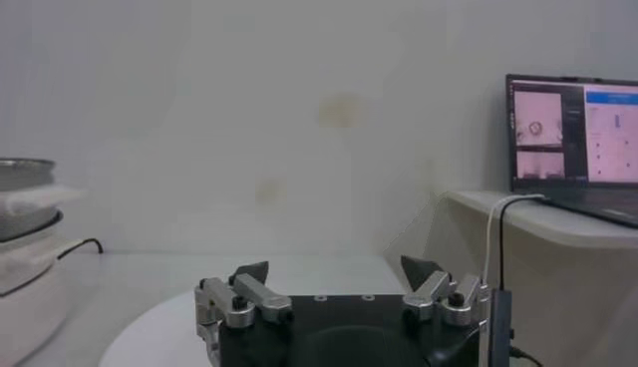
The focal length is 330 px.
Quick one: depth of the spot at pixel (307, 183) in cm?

I'd estimate 72.6 cm.

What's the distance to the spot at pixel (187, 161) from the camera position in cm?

Somewhere near 70.2 cm.

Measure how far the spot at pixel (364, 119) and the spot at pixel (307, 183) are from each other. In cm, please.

18.5 cm or so.

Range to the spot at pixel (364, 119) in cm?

Around 71.3 cm.

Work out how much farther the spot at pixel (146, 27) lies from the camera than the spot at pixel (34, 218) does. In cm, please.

It's 28.2 cm farther away.

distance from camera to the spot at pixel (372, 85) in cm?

Close to 70.3 cm.

